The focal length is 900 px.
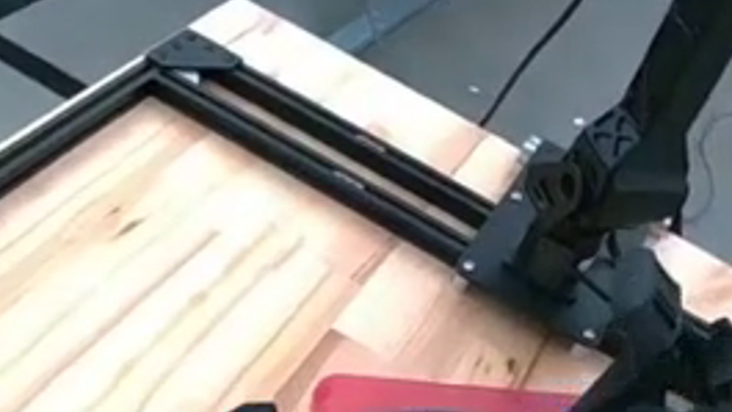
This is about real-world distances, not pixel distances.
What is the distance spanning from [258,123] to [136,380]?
10.76 inches

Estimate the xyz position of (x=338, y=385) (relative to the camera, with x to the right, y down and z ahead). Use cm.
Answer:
(-1.7, 11.7, 57.7)

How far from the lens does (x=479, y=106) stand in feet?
8.121

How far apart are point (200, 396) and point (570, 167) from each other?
0.302 metres

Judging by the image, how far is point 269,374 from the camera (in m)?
0.610

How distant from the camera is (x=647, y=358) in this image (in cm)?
44.4

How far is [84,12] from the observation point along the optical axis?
2.328 metres

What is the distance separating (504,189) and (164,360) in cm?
35.4

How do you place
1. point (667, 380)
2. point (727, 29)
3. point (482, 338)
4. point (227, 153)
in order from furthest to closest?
point (227, 153) > point (482, 338) > point (727, 29) > point (667, 380)

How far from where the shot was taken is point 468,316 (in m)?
0.694

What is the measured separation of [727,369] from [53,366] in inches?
16.02

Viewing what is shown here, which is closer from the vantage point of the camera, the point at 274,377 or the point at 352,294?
the point at 274,377

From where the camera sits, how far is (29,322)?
1.949 ft

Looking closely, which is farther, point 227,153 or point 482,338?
point 227,153

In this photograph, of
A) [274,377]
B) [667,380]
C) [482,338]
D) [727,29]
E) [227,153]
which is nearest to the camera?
[667,380]

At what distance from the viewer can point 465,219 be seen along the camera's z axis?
29.74 inches

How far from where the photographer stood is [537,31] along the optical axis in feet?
9.322

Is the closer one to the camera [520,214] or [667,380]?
[667,380]

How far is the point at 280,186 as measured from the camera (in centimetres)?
74.8

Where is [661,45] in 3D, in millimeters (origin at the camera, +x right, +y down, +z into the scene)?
(189, -101, 567)

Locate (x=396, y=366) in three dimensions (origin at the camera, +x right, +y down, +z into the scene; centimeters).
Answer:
(2.3, 11.7, 64.1)

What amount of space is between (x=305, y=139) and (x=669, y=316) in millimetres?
416

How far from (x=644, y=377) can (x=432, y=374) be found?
214mm
